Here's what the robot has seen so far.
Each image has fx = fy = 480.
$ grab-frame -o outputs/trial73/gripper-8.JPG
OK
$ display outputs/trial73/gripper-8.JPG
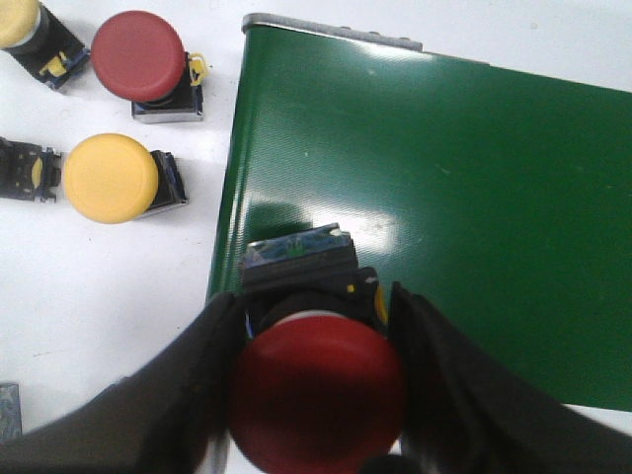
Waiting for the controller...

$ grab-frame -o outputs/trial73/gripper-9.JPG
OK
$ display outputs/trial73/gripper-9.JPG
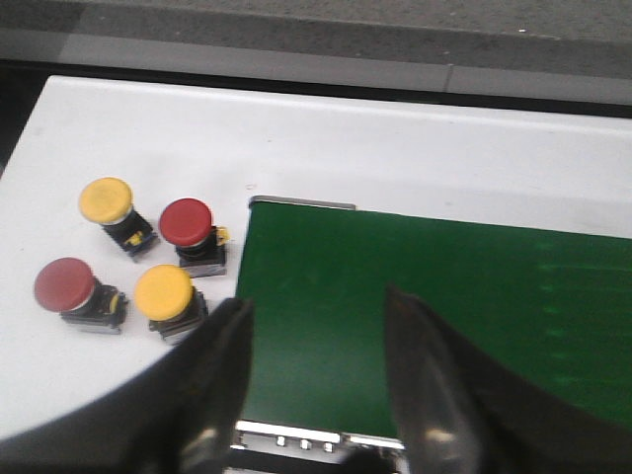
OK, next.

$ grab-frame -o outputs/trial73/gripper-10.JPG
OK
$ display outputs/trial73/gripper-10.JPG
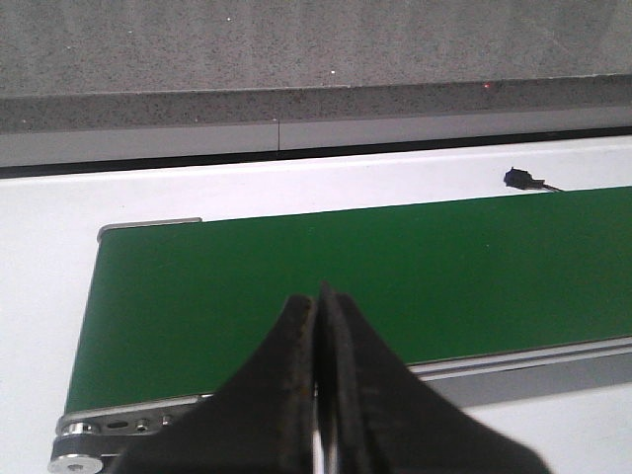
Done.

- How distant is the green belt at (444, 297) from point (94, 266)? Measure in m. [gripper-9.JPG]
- Roughly 0.284 metres
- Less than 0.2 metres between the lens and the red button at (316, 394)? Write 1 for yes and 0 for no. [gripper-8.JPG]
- 1
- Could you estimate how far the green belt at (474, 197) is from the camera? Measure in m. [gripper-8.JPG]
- Roughly 0.222 metres
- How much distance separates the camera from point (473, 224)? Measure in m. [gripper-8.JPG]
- Roughly 0.222 metres
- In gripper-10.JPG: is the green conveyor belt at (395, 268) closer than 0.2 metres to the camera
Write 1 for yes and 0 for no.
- 0
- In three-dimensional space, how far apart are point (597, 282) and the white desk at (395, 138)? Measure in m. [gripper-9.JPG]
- Roughly 0.219 metres
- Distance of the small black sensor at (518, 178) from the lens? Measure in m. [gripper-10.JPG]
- Roughly 0.560 metres
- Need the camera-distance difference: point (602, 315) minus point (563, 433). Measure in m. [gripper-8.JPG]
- Roughly 0.162 metres
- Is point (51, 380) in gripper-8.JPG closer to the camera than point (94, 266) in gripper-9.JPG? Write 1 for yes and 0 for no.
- 1
